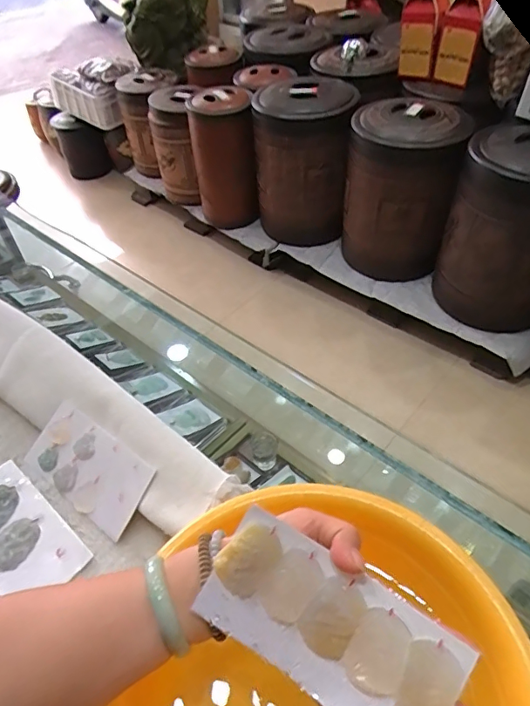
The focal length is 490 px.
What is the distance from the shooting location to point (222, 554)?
314 mm

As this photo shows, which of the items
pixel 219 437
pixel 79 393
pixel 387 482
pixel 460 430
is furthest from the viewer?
pixel 460 430

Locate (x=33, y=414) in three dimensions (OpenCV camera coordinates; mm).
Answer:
(-260, 69, 556)

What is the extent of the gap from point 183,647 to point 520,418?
1528 mm

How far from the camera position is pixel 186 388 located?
77.2 cm

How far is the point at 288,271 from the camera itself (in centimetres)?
212.8

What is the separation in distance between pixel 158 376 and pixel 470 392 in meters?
1.25

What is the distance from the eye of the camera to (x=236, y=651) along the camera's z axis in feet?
1.30

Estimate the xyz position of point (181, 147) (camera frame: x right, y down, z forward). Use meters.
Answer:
(-0.359, -0.885, 2.131)

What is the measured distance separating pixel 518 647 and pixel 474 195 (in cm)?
132.5

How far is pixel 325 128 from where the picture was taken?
1682 millimetres

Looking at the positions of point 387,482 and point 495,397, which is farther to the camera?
point 495,397

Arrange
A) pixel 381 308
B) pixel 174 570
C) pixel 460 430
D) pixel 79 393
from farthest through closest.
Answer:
1. pixel 381 308
2. pixel 460 430
3. pixel 79 393
4. pixel 174 570

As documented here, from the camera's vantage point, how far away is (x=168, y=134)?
209.9 centimetres

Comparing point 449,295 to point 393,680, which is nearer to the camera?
point 393,680

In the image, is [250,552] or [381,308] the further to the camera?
[381,308]

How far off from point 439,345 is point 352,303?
384 millimetres

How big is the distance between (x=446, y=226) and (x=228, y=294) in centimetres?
86.9

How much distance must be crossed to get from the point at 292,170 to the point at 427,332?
772 millimetres

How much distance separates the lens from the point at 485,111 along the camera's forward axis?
1.71 meters

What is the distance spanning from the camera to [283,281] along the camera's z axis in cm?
211.4

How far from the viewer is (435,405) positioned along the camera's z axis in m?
1.66

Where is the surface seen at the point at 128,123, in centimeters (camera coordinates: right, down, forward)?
(-67.9, -114.3, 246.1)
